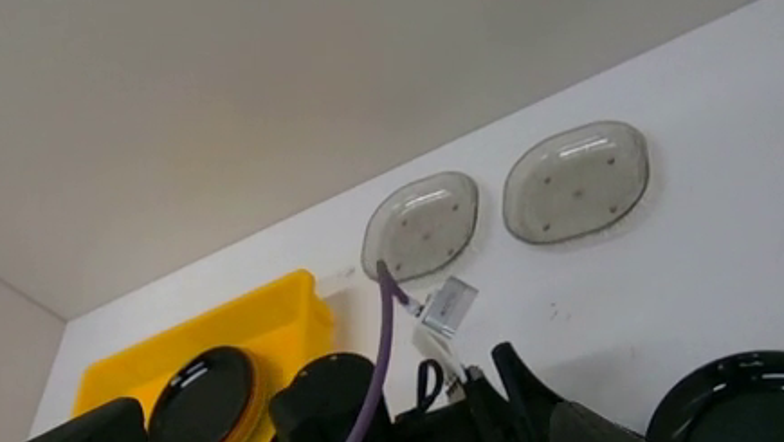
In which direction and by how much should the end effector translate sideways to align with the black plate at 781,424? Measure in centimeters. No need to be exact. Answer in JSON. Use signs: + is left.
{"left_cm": -28}

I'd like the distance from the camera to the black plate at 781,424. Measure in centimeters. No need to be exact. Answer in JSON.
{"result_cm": 48}

